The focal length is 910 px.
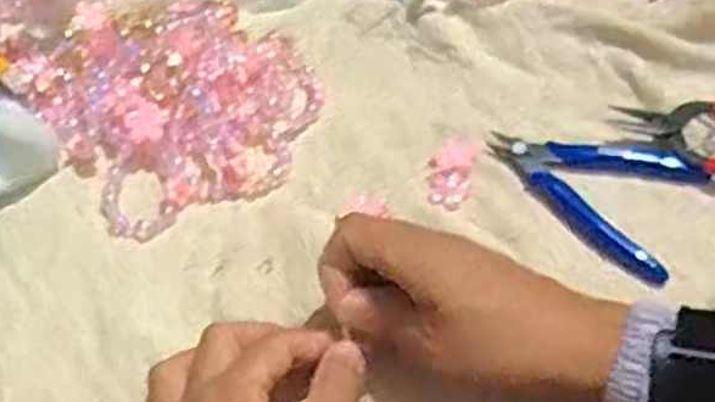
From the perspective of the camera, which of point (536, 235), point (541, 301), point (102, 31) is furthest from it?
point (102, 31)

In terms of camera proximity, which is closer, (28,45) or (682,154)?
(682,154)

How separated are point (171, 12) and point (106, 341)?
8.56 inches

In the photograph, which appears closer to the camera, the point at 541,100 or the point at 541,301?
the point at 541,301

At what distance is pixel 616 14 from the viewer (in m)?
0.551

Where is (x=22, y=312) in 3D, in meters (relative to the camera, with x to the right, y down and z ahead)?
(-0.170, 0.057, 0.487)

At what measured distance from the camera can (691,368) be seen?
0.351 m

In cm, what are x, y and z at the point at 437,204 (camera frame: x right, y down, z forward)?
(4.4, 0.2, 49.9)

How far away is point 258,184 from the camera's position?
51.3cm

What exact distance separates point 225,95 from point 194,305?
4.92 inches

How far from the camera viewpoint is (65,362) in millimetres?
469

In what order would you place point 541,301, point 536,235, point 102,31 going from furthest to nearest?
point 102,31
point 536,235
point 541,301

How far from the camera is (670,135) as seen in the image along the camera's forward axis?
50.3cm

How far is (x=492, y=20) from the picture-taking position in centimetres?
56.2

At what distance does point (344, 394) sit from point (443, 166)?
0.511 ft

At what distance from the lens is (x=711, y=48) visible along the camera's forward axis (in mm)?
536

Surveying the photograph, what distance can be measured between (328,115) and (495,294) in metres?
0.186

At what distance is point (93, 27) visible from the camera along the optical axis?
0.570 metres

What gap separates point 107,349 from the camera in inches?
18.53

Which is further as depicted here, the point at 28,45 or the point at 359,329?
the point at 28,45

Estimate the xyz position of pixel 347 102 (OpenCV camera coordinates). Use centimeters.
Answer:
(-0.5, -5.7, 53.6)

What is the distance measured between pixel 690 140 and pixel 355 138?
0.625 ft

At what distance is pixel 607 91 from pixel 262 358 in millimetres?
262
